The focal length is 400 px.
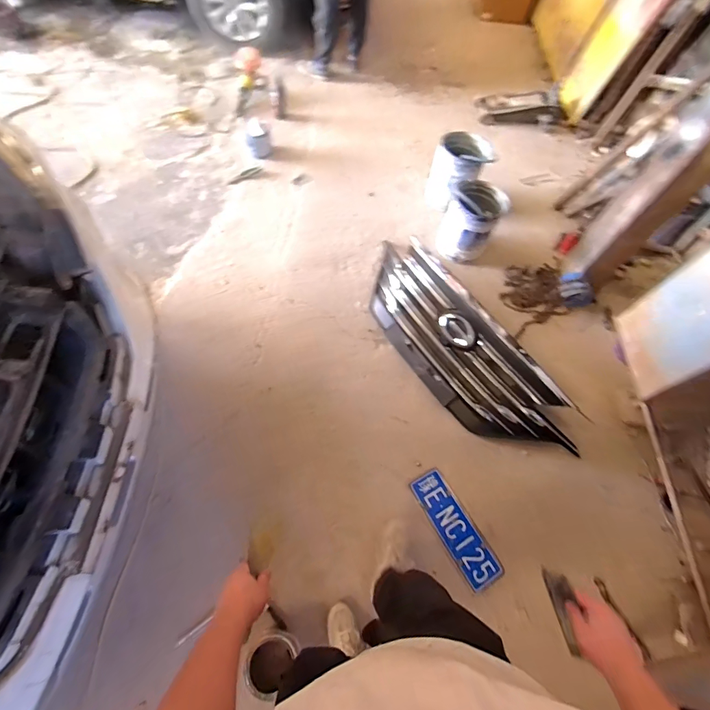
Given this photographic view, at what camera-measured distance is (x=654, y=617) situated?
4.810 ft

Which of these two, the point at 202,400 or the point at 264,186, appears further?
the point at 264,186

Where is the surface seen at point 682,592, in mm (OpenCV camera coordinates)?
(1217, 883, 1482)

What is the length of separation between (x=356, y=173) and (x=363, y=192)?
0.13 meters

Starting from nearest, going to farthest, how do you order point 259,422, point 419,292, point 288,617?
point 288,617 → point 259,422 → point 419,292

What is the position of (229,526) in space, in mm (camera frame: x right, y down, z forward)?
(-481, 660, 1531)

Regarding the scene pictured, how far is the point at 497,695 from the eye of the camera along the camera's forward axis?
309 mm

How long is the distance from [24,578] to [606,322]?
7.964 feet

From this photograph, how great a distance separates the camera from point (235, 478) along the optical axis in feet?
5.18

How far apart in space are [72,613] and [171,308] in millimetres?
1310

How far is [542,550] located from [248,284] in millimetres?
1834

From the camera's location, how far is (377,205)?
256.5 cm

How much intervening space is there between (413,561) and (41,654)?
1.02 m

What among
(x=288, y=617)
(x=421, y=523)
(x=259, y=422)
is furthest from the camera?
(x=259, y=422)

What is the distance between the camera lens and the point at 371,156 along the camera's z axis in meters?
2.60

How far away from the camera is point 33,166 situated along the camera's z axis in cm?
113.2

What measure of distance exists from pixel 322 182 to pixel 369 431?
1.62m

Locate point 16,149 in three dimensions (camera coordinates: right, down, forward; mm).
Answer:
(-946, -574, 1115)

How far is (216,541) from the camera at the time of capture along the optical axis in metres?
1.51

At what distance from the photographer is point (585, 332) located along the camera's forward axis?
1.98 meters

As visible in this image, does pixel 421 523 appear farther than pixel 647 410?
No

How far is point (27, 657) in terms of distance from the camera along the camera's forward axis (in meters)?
0.88
